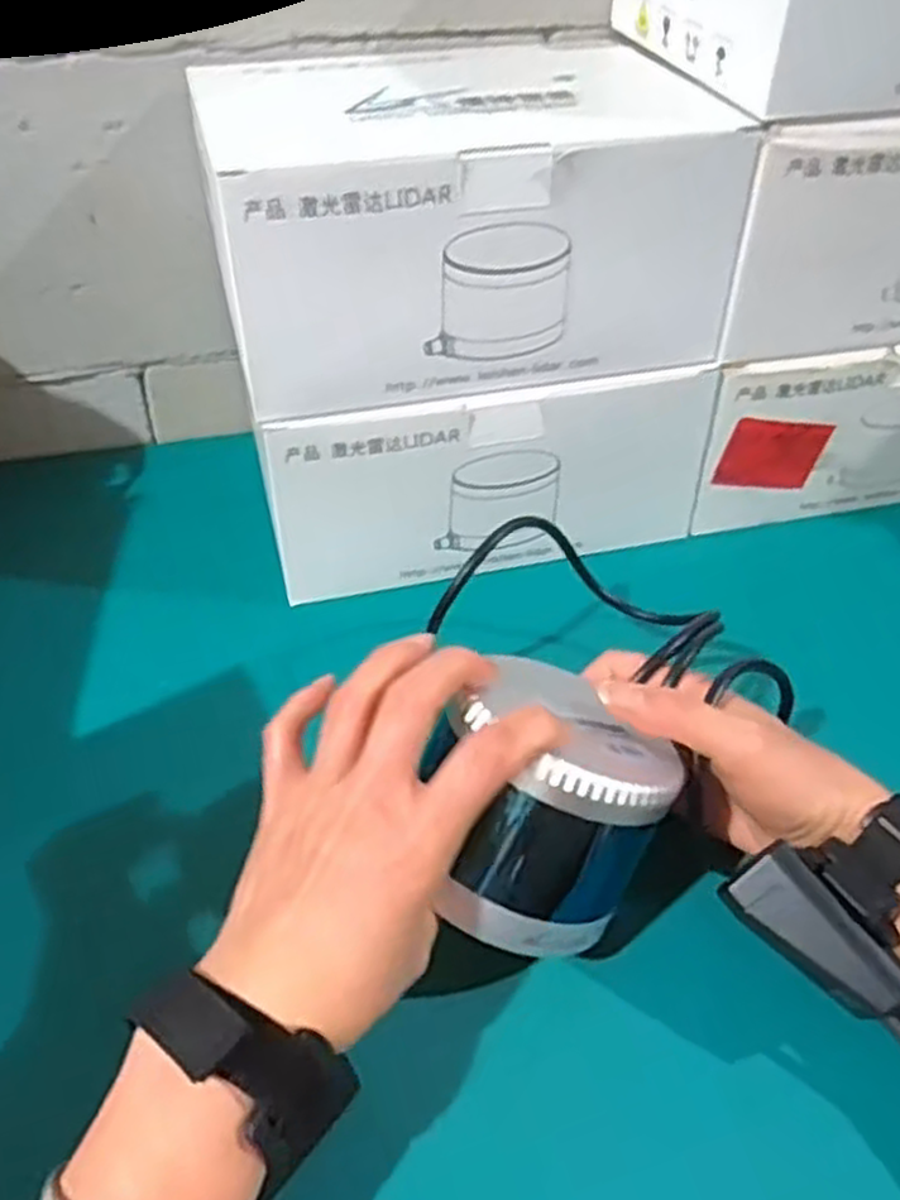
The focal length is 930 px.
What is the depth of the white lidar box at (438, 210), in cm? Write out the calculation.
Endpoints: (209, 210), (757, 152)
Physical size ≈ 32.1 cm
Apparent size = √((757 − 209)² + (210 − 152)²) = 551 px
Depth = focal length × physical size / apparent size = 930 × 32.1 / 551 = 54.2 cm
